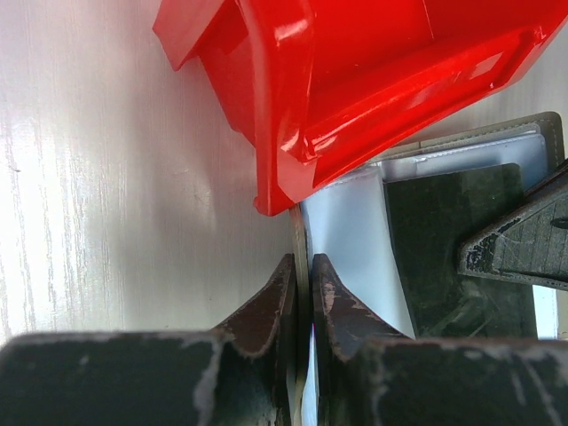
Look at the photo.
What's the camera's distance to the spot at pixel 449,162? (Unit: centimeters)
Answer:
approx. 15.3 cm
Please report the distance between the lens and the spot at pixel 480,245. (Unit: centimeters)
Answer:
approx. 14.2 cm
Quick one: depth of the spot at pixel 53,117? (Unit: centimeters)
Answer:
approx. 11.7 cm
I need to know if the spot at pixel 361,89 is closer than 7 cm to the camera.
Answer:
no
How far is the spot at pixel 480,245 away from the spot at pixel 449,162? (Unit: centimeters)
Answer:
approx. 3.6 cm
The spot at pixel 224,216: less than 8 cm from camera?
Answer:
no
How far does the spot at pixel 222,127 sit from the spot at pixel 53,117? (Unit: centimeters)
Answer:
approx. 5.0 cm
